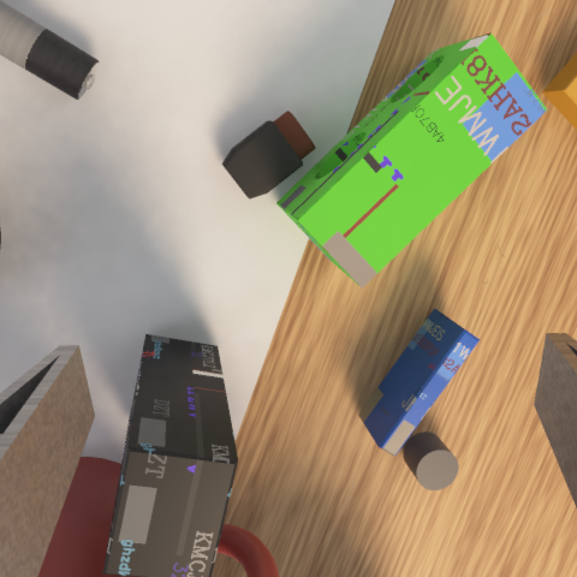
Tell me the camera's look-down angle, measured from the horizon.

74 deg.

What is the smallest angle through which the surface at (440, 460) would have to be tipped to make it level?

0 deg.

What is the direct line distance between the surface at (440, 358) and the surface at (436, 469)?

5.2 centimeters.

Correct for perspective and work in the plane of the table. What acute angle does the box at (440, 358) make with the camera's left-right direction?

55 deg.

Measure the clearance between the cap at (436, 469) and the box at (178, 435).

8.4 centimeters.

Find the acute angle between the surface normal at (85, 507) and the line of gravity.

90 deg.

